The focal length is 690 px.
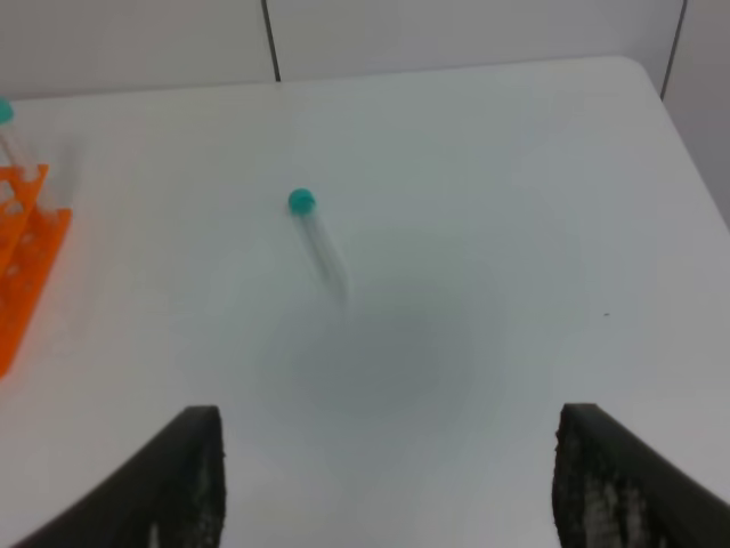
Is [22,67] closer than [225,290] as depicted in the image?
No

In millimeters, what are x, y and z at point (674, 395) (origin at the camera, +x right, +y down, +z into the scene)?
(193, 76, 441)

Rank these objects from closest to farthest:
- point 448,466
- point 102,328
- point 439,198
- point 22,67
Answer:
1. point 448,466
2. point 102,328
3. point 439,198
4. point 22,67

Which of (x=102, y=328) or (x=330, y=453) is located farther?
(x=102, y=328)

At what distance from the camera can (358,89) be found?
2.286ft

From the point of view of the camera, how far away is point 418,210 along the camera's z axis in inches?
22.39

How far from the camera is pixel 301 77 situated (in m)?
0.711

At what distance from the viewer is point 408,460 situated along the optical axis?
417 mm

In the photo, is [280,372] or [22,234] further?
[22,234]

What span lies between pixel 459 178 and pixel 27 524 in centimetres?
40.3

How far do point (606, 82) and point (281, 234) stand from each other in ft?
1.194

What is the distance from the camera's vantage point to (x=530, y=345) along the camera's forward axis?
0.471 m

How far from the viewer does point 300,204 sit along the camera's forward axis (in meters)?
0.572

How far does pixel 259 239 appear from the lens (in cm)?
55.3

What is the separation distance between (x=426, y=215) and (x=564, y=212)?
110mm

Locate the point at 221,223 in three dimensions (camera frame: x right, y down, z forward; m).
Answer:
(-0.119, -0.042, 0.567)

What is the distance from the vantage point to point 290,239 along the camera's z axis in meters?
0.551

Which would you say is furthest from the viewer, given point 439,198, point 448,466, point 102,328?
point 439,198

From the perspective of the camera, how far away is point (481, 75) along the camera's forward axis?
0.704m

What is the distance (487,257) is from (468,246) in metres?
0.019

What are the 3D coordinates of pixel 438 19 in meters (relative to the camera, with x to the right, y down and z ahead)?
(0.069, -0.247, 0.678)

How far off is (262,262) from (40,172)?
184 millimetres
